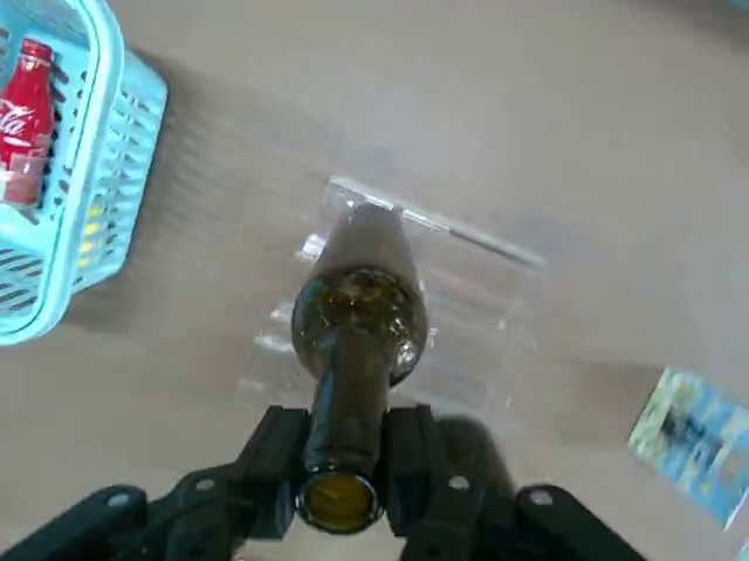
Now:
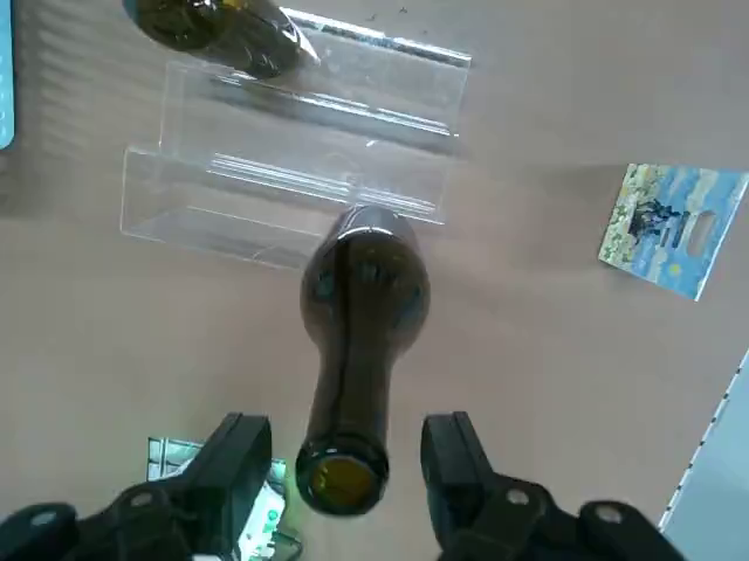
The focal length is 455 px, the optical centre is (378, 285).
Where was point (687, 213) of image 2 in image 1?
[721, 443]
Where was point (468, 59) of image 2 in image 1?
[543, 264]
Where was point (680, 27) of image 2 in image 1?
[721, 267]
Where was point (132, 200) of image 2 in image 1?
[219, 334]
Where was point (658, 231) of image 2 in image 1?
[691, 447]
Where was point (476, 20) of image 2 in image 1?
[556, 235]
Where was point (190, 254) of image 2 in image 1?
[261, 388]
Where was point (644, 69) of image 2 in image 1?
[688, 295]
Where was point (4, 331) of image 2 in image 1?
[64, 430]
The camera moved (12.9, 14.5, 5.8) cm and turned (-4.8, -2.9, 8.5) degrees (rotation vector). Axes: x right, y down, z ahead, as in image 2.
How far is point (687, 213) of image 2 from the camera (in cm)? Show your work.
Match in image 1: (721, 443)
Lens distortion: small
Without the rotation = (721, 443) rotated by (4.8, 2.9, -8.5) degrees = (768, 353)
Parallax in y = 353 - 213 = 140 px
Pixels from centre = 353 - 285 = 68 px
Depth = (focal length · move down - pixels from centre · move ahead) / parallax = (455 · 14.5 - 68 · 5.8) / 140 = (6597.5 - 394.4) / 140 = 6203.1 / 140 = 44.3 cm
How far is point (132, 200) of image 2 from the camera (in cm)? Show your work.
Match in image 1: (219, 334)
Lens distortion: small
Without the rotation = (219, 334) rotated by (4.8, 2.9, -8.5) degrees = (251, 316)
Parallax in x = 251 - 132 = 119 px
Pixels from centre = 251 - 378 = -127 px
Depth = (focal length · move right - pixels from centre · move ahead) / parallax = (455 · 12.9 - (-127) · 5.8) / 119 = (5869.5 - (-736.6)) / 119 = 6606.1 / 119 = 55.5 cm
